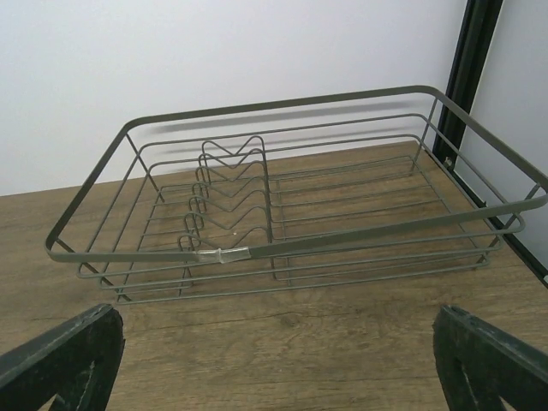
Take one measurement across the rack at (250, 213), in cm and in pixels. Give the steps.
Physical span ≈ 38.9 cm
Edges: (58, 220), (535, 167)
Apparent span = √((535 − 58)² + (220 − 167)²) = 480 px
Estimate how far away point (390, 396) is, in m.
0.257
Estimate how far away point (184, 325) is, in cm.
32.4
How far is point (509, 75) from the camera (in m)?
0.404
